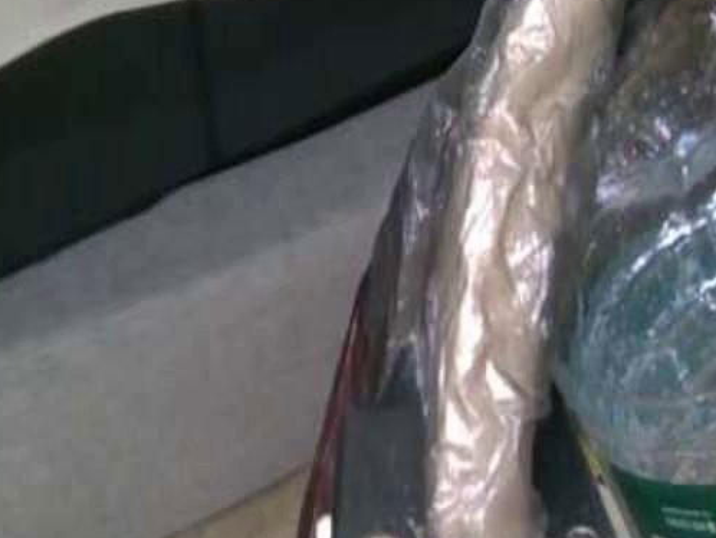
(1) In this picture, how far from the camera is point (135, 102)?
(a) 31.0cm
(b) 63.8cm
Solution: (a) 31.0cm
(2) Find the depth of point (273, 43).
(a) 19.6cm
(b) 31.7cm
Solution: (b) 31.7cm
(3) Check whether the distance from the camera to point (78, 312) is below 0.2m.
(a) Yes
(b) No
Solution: (b) No
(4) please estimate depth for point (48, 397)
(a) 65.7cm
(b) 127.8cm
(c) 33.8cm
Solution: (c) 33.8cm
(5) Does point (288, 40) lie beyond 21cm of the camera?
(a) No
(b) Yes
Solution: (b) Yes
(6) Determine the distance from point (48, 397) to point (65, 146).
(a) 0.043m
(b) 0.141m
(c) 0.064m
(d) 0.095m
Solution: (d) 0.095m
